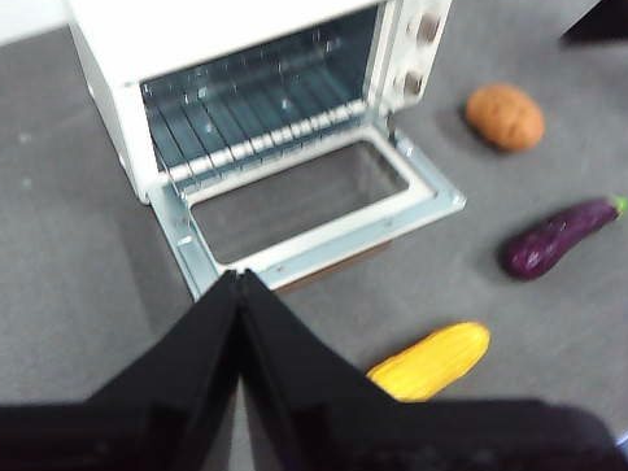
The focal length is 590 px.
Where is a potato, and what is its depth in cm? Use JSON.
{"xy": [501, 110], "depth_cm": 66.3}
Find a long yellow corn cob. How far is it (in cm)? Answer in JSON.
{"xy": [414, 375], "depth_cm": 49.6}
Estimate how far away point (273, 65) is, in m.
0.74
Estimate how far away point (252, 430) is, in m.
0.12
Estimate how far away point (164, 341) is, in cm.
9.5
